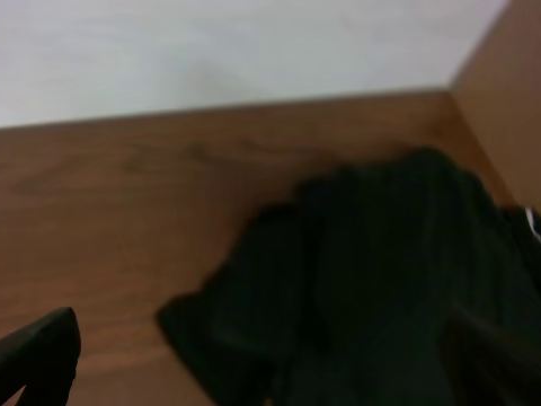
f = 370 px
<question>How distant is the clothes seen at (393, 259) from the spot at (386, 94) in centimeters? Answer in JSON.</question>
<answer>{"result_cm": 33.8}</answer>
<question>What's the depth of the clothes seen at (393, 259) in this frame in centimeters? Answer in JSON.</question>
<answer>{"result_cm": 41.1}</answer>
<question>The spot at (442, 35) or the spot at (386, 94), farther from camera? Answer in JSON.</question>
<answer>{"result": "spot at (386, 94)"}</answer>
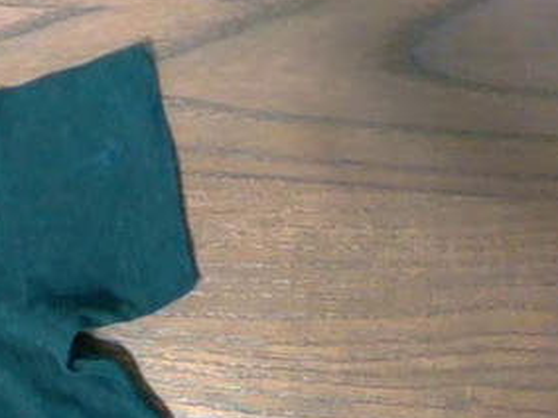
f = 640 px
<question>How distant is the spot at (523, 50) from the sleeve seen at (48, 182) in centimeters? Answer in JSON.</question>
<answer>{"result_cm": 23.1}</answer>
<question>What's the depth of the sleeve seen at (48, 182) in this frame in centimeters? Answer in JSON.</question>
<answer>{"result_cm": 31.3}</answer>
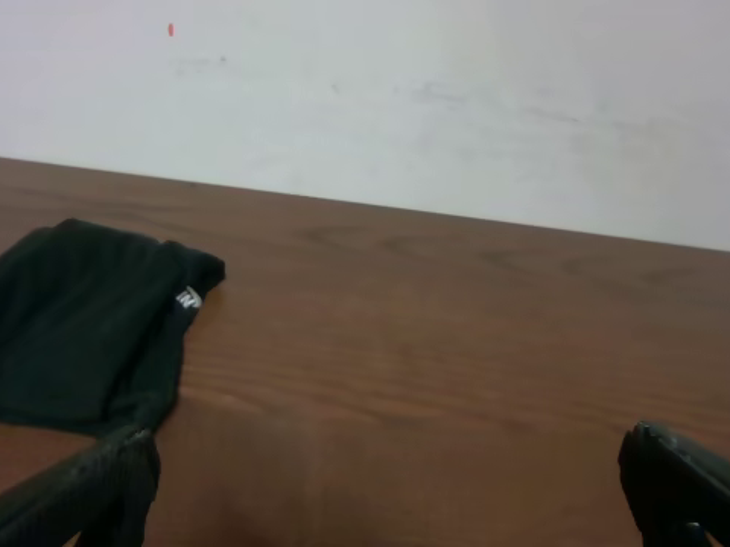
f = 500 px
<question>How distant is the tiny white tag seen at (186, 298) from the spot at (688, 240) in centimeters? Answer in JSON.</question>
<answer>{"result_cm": 63.7}</answer>
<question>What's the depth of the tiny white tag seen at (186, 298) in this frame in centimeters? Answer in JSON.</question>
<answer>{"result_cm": 38.3}</answer>
